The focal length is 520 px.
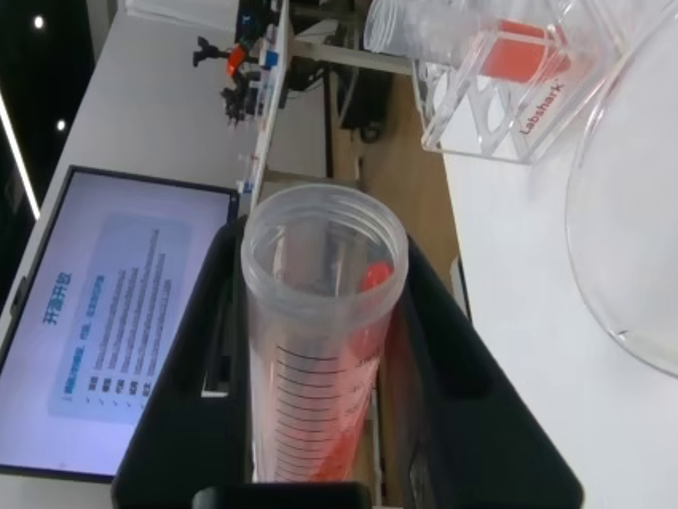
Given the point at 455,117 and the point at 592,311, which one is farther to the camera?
the point at 455,117

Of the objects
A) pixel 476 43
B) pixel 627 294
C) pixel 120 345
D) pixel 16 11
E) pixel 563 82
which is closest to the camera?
pixel 627 294

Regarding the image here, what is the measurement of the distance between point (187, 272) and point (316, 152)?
189.4 cm

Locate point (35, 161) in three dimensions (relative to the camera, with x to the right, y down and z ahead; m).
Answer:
(-3.439, -1.057, 5.444)

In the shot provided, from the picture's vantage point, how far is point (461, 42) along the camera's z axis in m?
0.286

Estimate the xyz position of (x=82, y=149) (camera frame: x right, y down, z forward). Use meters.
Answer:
(-1.944, -0.801, 3.681)

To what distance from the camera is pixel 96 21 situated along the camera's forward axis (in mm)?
5668

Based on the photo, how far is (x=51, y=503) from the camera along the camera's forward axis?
2.510 meters

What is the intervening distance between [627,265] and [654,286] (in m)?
0.018

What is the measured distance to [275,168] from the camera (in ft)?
14.032

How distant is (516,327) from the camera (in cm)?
33.3

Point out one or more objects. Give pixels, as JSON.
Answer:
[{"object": "tube", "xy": [318, 340]}]

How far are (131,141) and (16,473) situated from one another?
2486mm

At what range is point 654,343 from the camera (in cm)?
23.7

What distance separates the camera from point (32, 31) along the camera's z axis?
501.4 centimetres

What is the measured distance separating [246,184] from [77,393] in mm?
1522

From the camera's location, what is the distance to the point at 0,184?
4960mm

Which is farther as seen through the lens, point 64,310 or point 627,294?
point 64,310
